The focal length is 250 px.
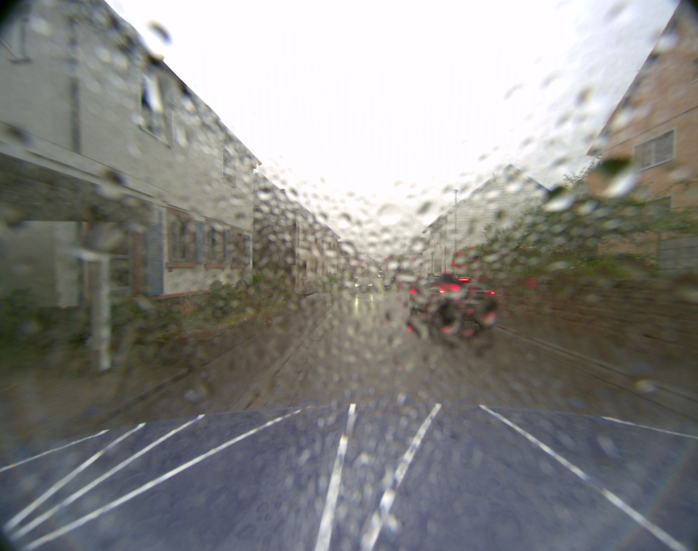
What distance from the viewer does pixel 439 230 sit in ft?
91.9

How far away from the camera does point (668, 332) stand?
4346 millimetres

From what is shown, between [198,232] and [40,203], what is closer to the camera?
[40,203]

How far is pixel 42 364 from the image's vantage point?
4259 mm

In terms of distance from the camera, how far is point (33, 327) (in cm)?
447

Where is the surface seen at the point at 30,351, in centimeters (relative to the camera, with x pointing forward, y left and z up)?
(423, 523, -124)

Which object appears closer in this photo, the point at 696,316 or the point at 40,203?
the point at 40,203

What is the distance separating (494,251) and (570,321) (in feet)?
33.0

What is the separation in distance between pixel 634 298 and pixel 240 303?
385 inches

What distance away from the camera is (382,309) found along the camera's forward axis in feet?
40.2

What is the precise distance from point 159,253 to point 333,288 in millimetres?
14409

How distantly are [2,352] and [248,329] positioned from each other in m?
3.70

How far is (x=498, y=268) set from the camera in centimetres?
1155

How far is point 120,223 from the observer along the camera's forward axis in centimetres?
354

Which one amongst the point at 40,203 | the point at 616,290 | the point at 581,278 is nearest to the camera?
the point at 40,203

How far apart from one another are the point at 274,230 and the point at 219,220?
29.8 feet

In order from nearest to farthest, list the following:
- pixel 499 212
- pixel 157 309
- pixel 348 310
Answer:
pixel 157 309, pixel 348 310, pixel 499 212

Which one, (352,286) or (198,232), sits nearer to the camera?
(198,232)

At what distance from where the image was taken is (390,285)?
2721cm

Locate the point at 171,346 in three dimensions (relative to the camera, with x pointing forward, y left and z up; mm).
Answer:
(4547, 3160, -1259)

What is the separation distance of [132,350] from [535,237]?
41.3 ft

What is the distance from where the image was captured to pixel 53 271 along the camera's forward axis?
4598mm

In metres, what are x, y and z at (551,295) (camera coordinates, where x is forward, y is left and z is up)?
(7.21, -5.86, -0.58)
